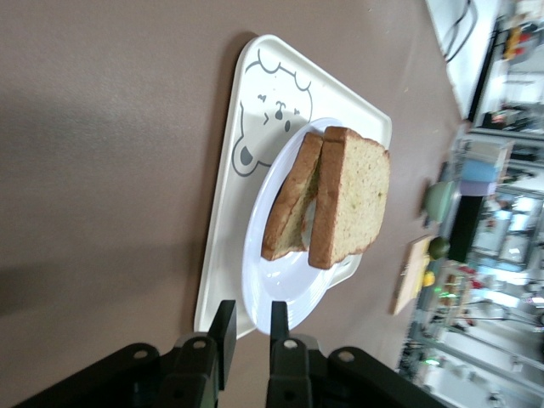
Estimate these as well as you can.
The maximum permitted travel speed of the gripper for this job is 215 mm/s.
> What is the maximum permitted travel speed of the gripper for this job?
The maximum permitted travel speed of the gripper is 215 mm/s.
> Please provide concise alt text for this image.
A robotic gripper is positioned near two slices of bread on a white plate, which rests on a tray decorated with a cartoon face.
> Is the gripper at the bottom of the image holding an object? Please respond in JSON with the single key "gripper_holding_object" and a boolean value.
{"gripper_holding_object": false}
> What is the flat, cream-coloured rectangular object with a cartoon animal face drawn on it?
A serving tray
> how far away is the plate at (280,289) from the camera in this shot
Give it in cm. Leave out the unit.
34.5
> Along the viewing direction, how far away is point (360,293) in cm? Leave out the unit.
68.4
